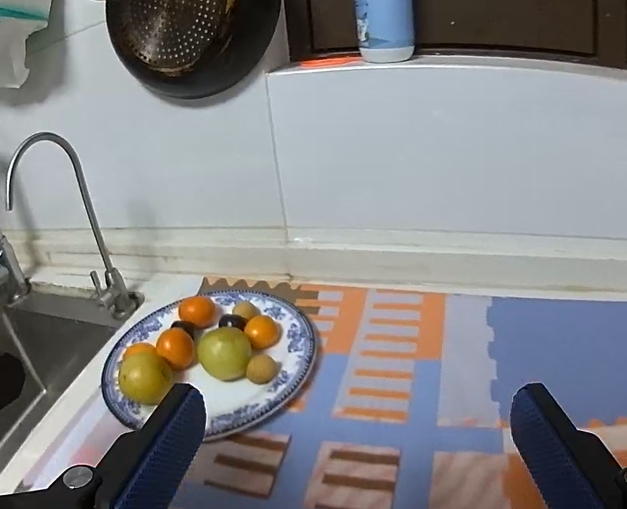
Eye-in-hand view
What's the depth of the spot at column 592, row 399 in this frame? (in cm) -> I'd say 30.0 cm.
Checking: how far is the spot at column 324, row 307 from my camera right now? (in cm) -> I'd say 47.6 cm.
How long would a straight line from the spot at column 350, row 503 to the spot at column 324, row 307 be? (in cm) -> Roughly 24.0 cm.
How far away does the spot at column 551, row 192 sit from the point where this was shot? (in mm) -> Estimated at 416 mm.
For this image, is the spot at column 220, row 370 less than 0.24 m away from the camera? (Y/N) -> N
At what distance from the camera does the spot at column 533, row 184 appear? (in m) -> The depth is 0.419 m.
